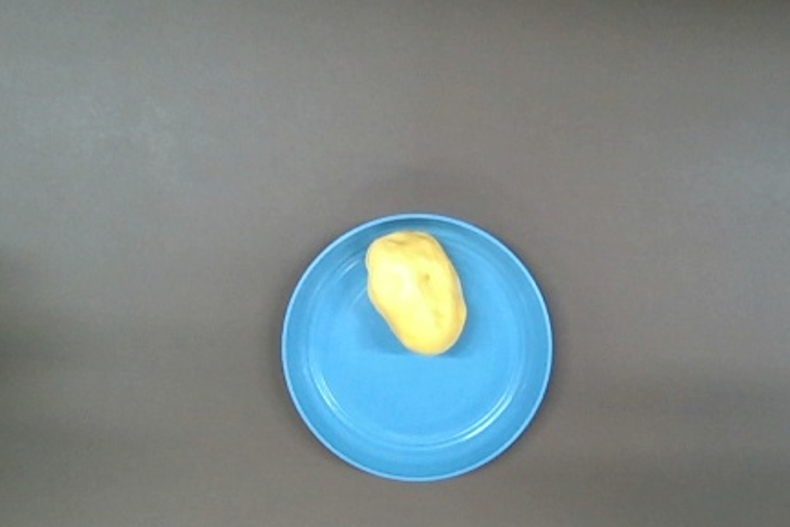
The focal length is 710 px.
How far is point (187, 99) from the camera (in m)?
0.533
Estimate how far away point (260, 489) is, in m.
0.556
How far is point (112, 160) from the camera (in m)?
0.537
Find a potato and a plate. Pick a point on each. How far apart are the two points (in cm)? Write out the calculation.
Potato: pixel (414, 291), depth ≈ 48.4 cm
Plate: pixel (441, 410), depth ≈ 54.0 cm
Difference in the image plane ≈ 9.1 cm
Depth difference = 54.0 − 48.4 = 5.6 cm
Distance = √(difference in the image plane² + depth difference²) = √(9.1² + 5.6²) = 10.7 cm
